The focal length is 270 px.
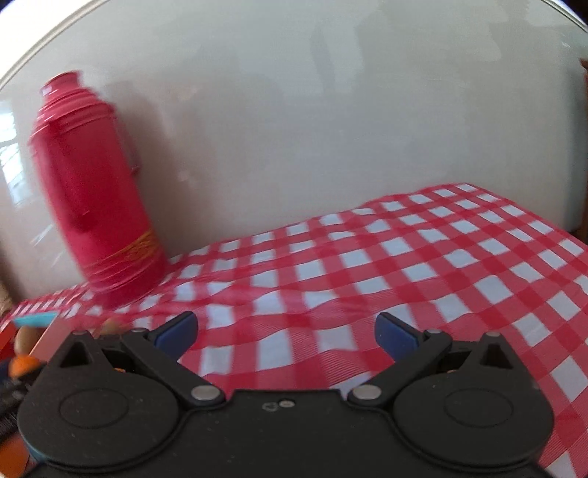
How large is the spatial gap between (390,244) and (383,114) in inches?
9.39

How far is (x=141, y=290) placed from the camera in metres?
0.352

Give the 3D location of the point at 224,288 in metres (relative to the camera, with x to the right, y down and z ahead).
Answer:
(-0.073, 0.046, 0.314)

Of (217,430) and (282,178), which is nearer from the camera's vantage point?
(217,430)

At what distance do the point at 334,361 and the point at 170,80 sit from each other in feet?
1.477

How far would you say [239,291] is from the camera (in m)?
0.301

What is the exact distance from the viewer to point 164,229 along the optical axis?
459mm

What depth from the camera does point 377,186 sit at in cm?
45.9

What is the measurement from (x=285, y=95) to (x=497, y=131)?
0.456 m

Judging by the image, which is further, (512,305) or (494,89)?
(494,89)

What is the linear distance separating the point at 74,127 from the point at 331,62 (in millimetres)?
388

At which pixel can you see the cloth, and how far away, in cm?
(404,257), 29.5 cm

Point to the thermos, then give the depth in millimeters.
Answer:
(92, 183), 278 millimeters

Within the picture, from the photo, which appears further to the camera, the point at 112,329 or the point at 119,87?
the point at 119,87

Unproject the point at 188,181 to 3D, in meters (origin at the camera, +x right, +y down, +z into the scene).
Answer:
(-0.164, -0.113, 0.429)

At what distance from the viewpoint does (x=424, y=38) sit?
33.7cm

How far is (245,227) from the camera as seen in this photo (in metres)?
0.470

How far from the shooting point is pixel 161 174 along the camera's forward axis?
1.374ft

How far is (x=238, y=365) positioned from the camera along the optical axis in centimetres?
21.6

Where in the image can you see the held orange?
(22, 363)
